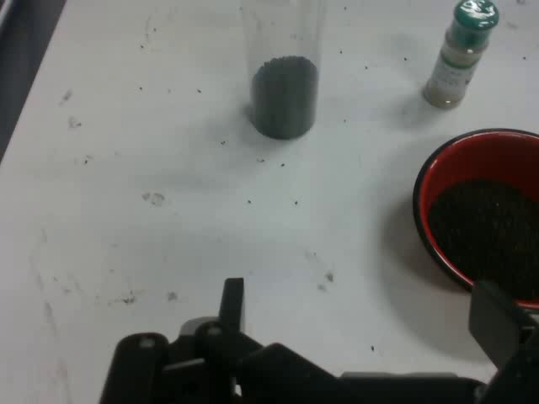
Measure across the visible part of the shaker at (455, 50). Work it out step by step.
Actual size ≈ 3.4 cm
Opposite edges: (442, 45), (479, 60)
Size in the image = √((479 − 442)² + (60 − 45)²) = 40 px
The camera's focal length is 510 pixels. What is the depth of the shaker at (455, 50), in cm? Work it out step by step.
Distance from the camera = focal length × actual size ÷ size in the image = 510 × 3.4 ÷ 40 = 43.4 cm
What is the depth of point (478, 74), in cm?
52.9
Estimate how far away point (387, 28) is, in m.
0.56
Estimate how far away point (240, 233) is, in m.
0.45
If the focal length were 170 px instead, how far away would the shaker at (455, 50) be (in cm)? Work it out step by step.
Distance from the camera = focal length × actual size ÷ size in the image = 170 × 3.4 ÷ 40 = 14.4 cm
